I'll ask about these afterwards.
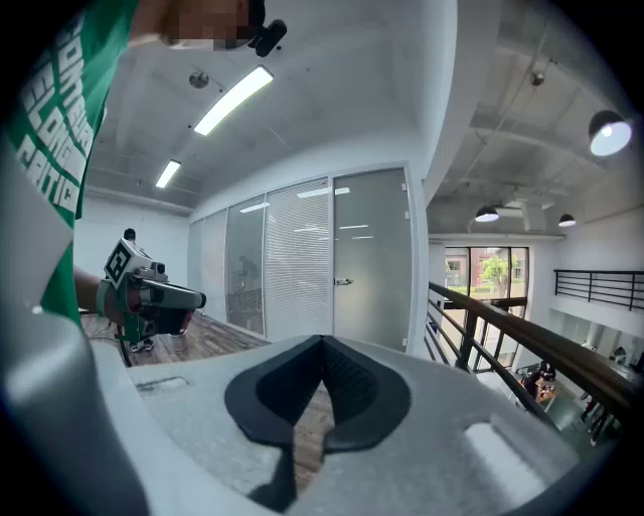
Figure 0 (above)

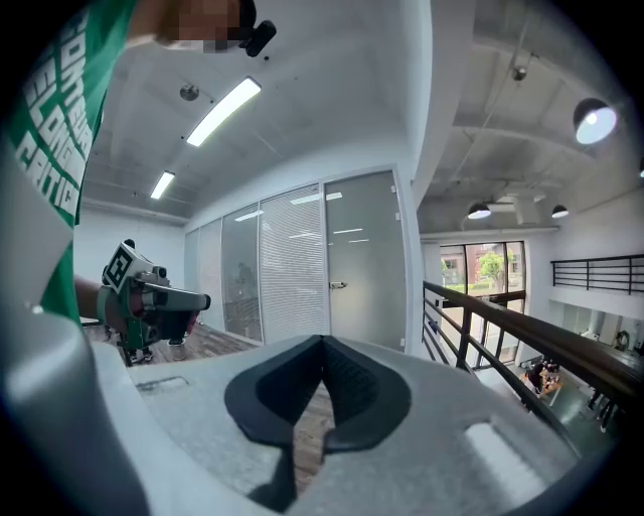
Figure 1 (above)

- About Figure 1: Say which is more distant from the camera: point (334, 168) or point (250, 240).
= point (250, 240)
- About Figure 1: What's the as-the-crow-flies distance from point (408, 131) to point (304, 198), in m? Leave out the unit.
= 1.5
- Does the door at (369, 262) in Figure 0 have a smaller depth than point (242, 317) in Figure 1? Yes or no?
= Yes
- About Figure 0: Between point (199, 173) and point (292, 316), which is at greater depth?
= point (199, 173)
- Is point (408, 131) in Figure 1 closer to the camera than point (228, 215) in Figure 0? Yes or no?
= Yes
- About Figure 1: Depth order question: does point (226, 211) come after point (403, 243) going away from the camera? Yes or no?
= Yes
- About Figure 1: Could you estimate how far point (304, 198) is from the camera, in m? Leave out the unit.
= 1.9
